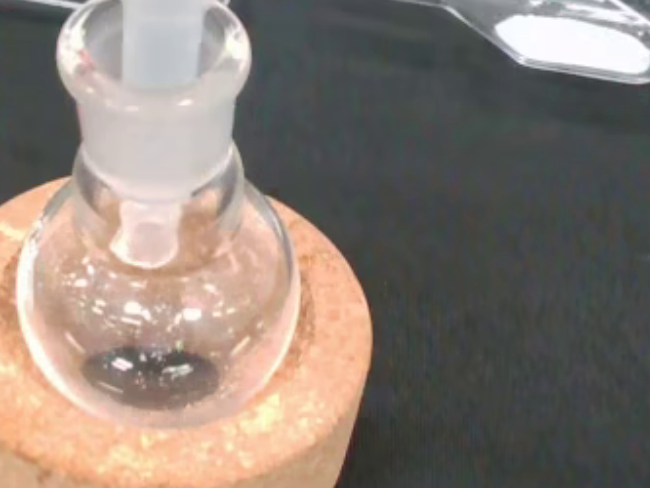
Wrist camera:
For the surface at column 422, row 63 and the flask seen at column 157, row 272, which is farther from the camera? surface at column 422, row 63
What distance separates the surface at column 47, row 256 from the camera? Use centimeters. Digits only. 19.7
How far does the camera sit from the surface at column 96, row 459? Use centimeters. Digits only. 18.5
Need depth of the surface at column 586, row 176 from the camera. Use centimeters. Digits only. 31.1
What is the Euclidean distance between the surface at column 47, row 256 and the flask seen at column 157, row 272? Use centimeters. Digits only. 2.1
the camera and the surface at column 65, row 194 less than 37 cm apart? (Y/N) Y
